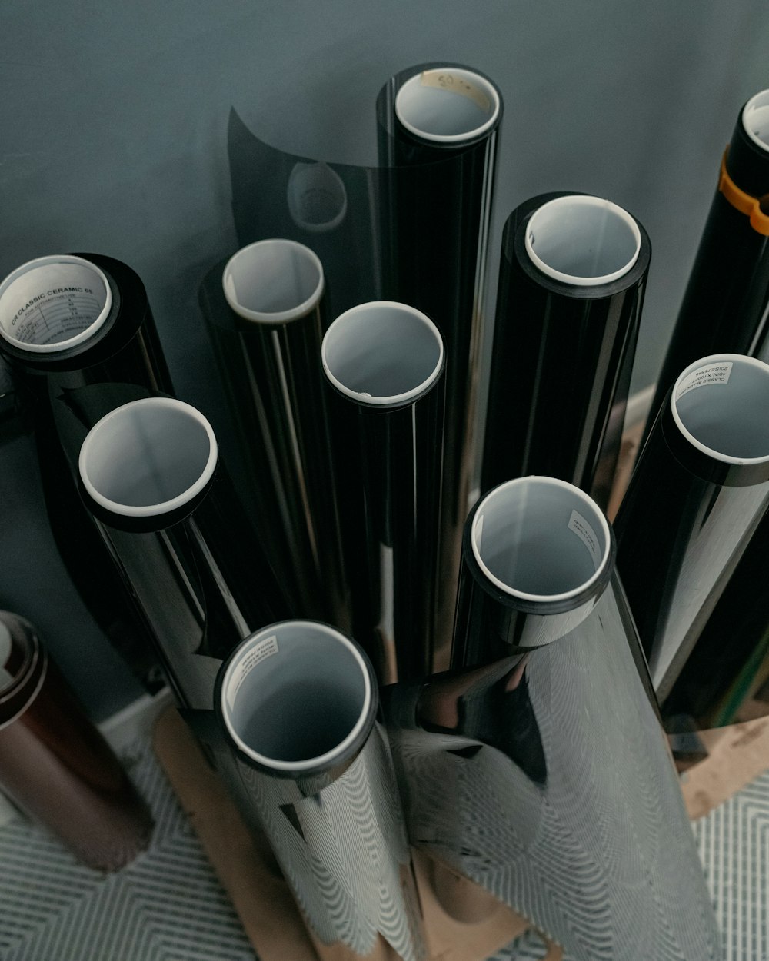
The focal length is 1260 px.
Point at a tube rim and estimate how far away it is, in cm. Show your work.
Position in the image: (327, 754)
Edges: (231, 653), (357, 746)
Size in the image = √((357 - 231)² + (746 - 653)²) = 157 px
Physical size ≈ 9.1 cm
Depth = focal length × physical size / size in the image = 1260 × 9.1 / 157 = 73.0 cm
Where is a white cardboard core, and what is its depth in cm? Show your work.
Position in the image: (296, 696)
Edges: (257, 761), (333, 629)
Size in the image = √((333 - 257)² + (761 - 629)²) = 152 px
Physical size ≈ 9.6 cm
Depth = focal length × physical size / size in the image = 1260 × 9.6 / 152 = 79.6 cm
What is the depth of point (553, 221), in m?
0.905
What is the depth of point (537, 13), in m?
0.963
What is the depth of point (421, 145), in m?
0.833
